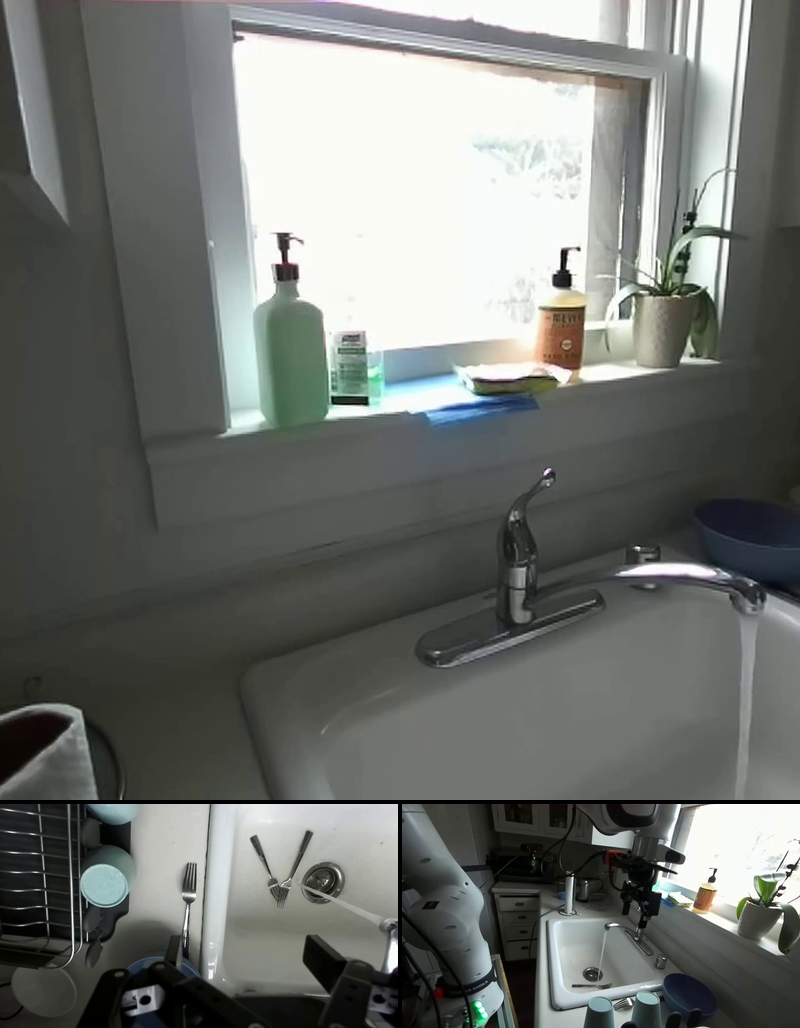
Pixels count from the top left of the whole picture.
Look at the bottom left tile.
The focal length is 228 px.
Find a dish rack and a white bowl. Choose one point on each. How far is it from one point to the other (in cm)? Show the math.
Dish rack: pixel (43, 870), depth ~ 38.6 cm
White bowl: pixel (43, 992), depth ~ 49.8 cm
Offset across the image ~ 25.5 cm
Depth offset = 49.8 - 38.6 = 11.2 cm
Total distance = sqrt(offset across the image**2 + depth offset**2) = sqrt(25.5**2 + 11.2**2) = 27.9 cm
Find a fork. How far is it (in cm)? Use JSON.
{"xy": [188, 886], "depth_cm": 42.4}
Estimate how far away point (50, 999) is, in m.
0.502
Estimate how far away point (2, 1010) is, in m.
0.510
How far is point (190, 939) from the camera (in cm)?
46.7
